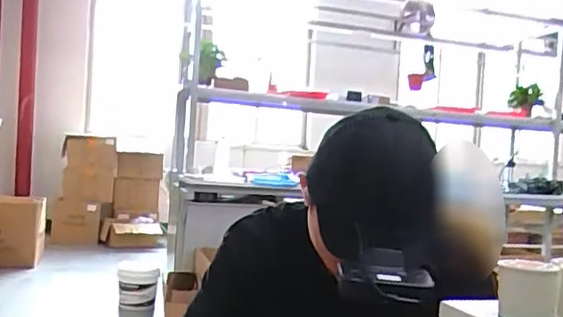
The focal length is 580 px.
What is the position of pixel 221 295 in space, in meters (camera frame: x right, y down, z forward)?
(-0.099, 0.228, 0.956)

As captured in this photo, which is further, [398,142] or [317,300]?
[317,300]

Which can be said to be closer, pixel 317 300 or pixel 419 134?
pixel 419 134

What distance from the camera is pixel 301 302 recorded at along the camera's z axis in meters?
0.943

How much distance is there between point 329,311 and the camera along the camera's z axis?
94.7 centimetres

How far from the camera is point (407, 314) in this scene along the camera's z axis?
0.942 metres

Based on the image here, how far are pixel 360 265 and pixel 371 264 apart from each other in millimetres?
13

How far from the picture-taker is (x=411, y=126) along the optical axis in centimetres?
77.0

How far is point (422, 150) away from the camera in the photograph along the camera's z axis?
0.849 metres

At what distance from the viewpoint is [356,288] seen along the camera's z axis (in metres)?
0.915

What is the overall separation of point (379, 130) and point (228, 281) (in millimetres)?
369

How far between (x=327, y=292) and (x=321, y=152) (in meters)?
0.254

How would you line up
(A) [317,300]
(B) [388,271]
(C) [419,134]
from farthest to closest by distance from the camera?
(A) [317,300] → (C) [419,134] → (B) [388,271]

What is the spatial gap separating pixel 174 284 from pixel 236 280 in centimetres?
203.9

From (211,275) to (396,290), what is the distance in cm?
40.0

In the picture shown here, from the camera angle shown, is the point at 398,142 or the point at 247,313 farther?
the point at 247,313

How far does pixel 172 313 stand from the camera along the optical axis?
2.696 m

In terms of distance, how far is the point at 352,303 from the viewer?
940mm

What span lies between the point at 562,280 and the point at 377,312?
1.403ft

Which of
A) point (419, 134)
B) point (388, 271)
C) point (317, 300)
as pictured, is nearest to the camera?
point (388, 271)

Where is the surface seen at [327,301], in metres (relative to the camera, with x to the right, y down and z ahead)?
(0.076, 0.234, 0.940)

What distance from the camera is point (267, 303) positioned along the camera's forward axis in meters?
0.954

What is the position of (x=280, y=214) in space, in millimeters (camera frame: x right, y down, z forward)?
(-1, 91, 939)
